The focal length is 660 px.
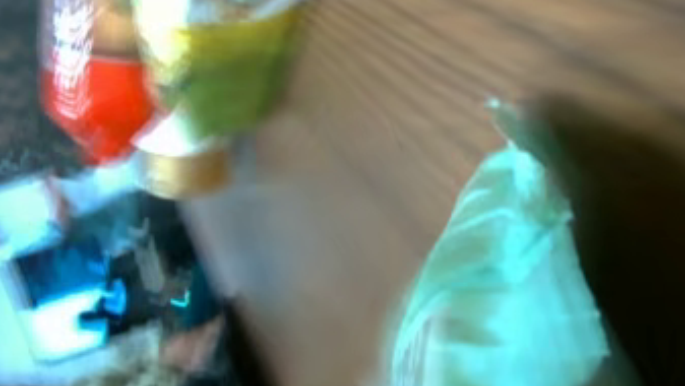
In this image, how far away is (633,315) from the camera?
101 mm

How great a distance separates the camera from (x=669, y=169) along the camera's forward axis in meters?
0.09

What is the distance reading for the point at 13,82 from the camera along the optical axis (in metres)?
0.55

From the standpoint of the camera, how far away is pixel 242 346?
565 millimetres

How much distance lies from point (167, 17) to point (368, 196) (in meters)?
0.08

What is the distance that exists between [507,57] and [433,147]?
40 millimetres

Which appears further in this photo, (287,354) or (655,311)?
(287,354)

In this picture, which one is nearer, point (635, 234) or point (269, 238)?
point (635, 234)

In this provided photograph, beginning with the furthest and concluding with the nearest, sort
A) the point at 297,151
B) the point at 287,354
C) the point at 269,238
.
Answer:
1. the point at 287,354
2. the point at 269,238
3. the point at 297,151

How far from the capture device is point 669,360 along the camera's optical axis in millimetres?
95

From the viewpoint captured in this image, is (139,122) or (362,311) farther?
(139,122)

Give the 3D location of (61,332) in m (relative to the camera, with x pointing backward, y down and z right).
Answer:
(-3.316, 0.652, -1.292)

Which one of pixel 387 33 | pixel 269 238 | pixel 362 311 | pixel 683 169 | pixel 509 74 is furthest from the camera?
pixel 269 238

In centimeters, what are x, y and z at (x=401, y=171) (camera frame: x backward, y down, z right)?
(-17.7, -0.6, 1.6)

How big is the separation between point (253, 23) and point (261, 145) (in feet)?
0.40

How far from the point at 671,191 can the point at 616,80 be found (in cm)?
1.9

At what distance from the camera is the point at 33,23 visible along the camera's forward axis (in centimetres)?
53.6

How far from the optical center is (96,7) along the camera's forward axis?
0.27 m

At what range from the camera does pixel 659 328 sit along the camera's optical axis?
0.10m

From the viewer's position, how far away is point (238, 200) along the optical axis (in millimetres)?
436

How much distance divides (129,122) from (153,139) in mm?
27

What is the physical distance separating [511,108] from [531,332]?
53 mm

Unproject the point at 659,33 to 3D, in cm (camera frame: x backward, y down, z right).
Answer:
(-8.3, -2.2, 4.3)
